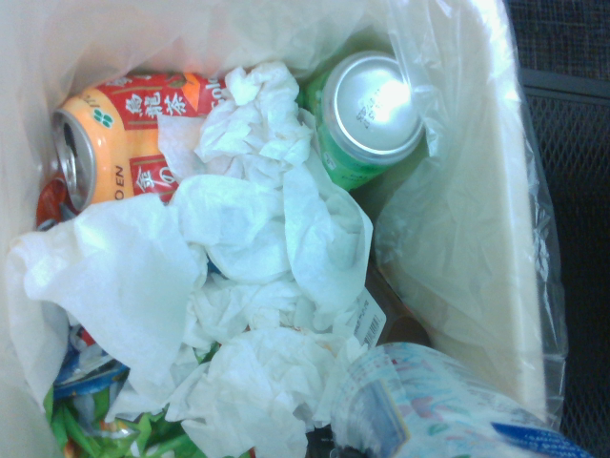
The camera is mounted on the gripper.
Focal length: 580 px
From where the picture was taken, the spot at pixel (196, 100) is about 348 mm away.
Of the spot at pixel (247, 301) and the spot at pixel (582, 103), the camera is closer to the spot at pixel (247, 301).
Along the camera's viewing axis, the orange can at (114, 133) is 322 mm out.
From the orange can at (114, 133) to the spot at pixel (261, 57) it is 95 mm.
